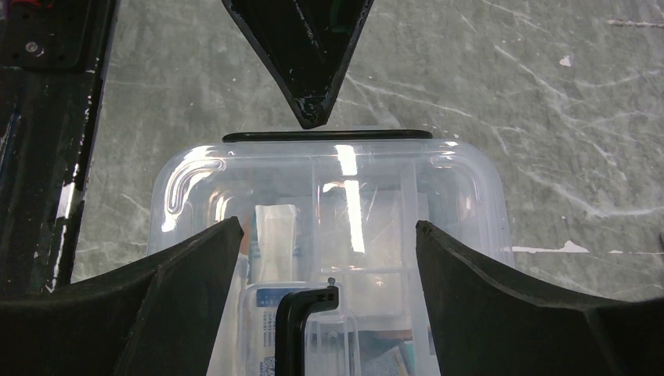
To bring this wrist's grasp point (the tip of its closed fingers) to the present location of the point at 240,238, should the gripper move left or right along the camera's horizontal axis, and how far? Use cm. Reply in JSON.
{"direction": "left", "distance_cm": 4.0}

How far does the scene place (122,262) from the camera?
278mm

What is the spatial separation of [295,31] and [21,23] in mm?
336

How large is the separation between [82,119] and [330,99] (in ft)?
0.872

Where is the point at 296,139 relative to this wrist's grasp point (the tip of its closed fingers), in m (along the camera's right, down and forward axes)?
(-0.015, -0.042, 0.018)

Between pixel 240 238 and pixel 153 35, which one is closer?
pixel 240 238

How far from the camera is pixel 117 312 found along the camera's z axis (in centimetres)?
6.9

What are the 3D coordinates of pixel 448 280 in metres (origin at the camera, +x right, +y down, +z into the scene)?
(0.034, 0.029, 0.105)

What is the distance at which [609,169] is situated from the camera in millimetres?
303

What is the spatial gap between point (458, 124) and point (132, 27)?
0.322 m

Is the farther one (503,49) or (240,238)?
(503,49)

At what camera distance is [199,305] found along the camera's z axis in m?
0.109

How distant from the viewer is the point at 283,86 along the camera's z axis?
156 millimetres

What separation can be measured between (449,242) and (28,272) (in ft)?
1.091

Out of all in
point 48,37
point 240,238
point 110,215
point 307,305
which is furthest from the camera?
point 48,37

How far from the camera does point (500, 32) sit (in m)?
0.330

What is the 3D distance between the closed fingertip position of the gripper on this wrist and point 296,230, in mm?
31

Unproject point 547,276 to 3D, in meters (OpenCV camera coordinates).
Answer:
(0.176, 0.076, 0.283)

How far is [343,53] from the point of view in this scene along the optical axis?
14.5 centimetres

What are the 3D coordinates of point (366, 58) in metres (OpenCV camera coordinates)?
(0.027, -0.121, 0.321)

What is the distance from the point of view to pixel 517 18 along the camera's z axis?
0.334m

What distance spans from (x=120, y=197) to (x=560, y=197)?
382 mm

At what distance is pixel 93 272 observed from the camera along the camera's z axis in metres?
0.275

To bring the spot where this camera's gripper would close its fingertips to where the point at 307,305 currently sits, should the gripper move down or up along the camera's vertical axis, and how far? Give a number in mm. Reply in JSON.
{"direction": "down", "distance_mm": 26}

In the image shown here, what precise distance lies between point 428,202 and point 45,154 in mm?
328

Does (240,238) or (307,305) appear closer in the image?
(307,305)

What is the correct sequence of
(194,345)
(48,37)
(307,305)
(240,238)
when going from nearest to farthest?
(194,345) < (307,305) < (240,238) < (48,37)
